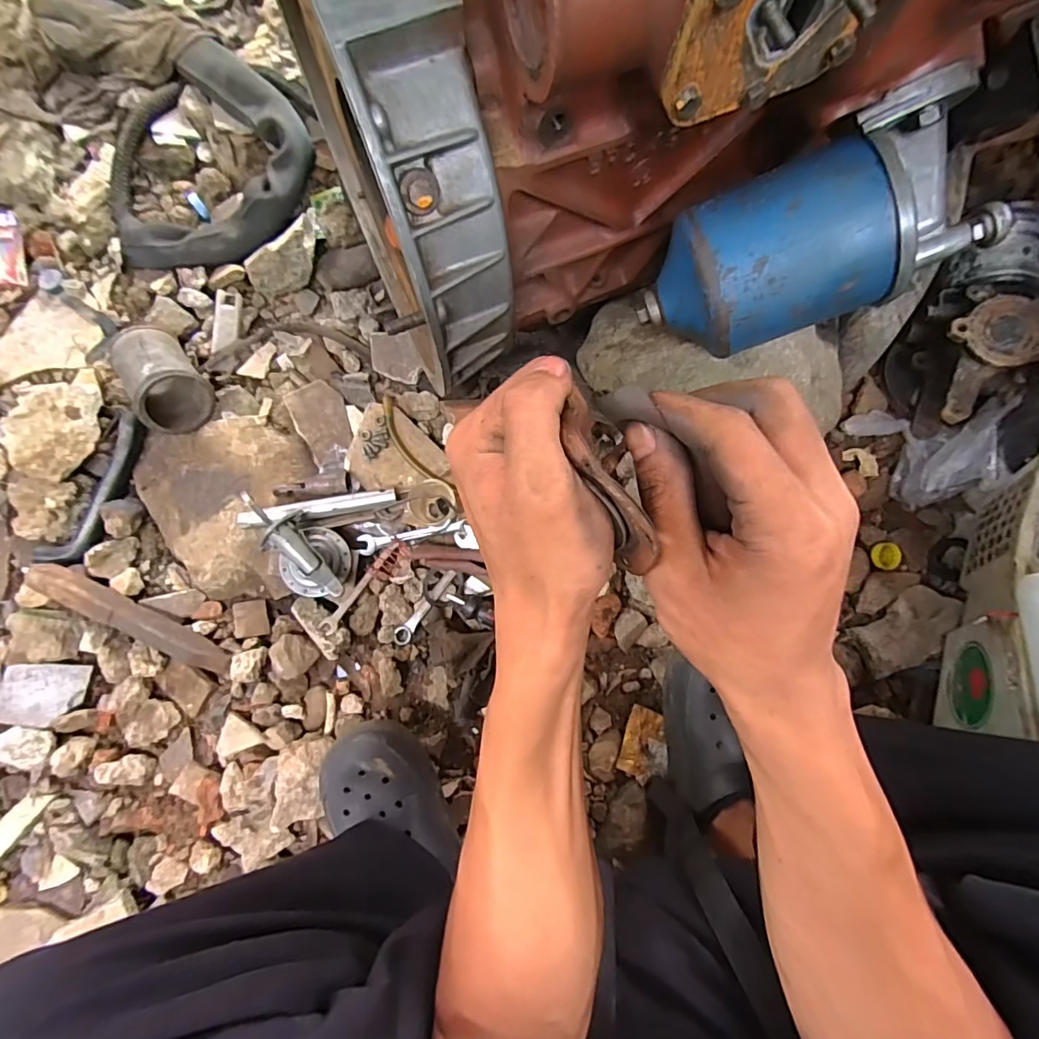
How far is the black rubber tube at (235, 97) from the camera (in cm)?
66.0
